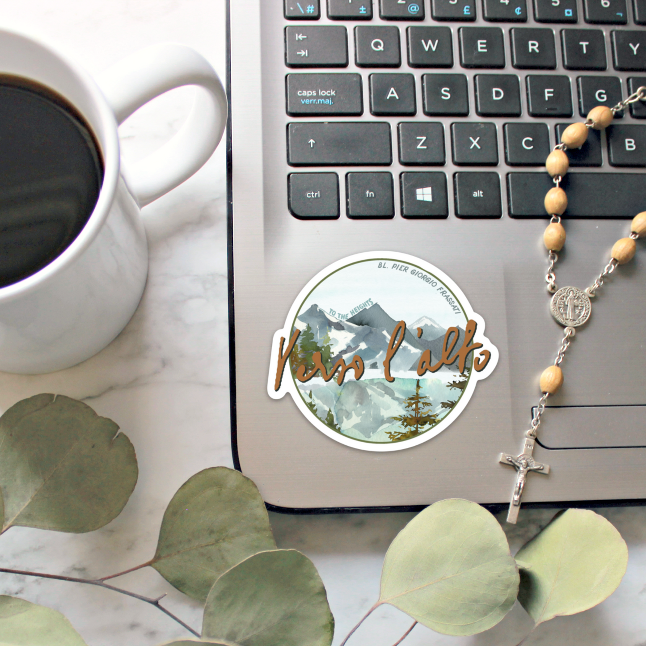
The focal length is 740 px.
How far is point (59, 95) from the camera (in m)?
0.23
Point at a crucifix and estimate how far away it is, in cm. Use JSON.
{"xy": [521, 476], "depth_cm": 26.5}
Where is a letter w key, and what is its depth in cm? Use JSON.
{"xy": [429, 47], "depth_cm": 28.0}
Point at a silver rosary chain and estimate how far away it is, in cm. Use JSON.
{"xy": [545, 396], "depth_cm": 26.9}
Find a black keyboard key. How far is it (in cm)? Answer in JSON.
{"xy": [339, 145], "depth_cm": 27.3}
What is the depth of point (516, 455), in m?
0.27
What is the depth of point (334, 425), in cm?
26.6
